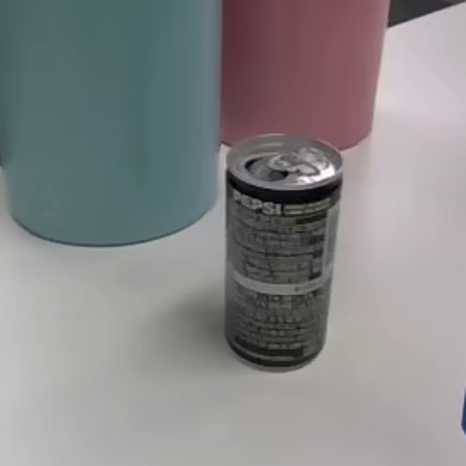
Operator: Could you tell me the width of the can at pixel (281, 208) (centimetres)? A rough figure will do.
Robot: approximately 5 cm
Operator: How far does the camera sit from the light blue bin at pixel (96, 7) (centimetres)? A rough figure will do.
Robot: approximately 35 cm
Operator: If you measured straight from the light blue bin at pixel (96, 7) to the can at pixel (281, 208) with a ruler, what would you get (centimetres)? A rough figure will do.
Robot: approximately 15 cm
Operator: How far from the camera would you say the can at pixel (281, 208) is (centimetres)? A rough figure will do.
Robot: approximately 28 cm
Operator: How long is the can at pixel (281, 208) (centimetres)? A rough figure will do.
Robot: approximately 11 cm
